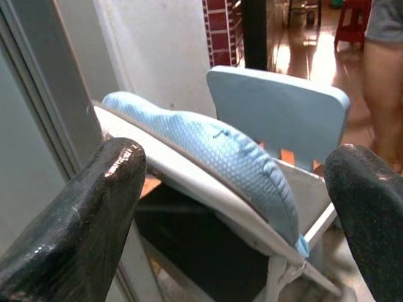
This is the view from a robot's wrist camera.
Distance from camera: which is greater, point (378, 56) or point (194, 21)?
point (378, 56)
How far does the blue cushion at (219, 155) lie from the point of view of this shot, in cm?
34.0 cm
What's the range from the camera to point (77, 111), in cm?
22.7 cm
